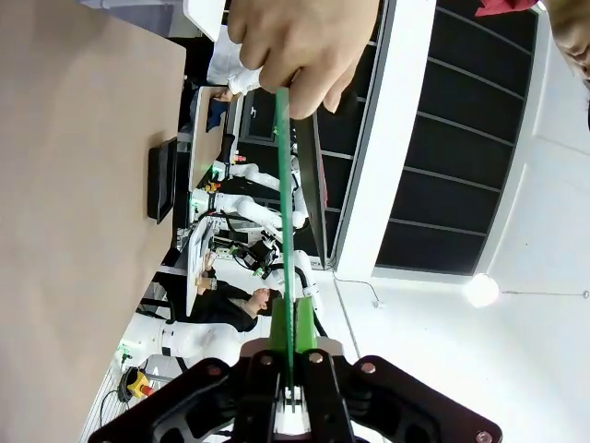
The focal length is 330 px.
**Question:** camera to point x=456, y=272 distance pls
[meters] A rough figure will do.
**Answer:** 6.0 m

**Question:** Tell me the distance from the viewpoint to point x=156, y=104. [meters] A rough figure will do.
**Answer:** 0.6 m

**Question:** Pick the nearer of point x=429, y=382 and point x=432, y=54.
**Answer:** point x=429, y=382

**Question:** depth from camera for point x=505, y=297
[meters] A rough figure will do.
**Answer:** 5.0 m

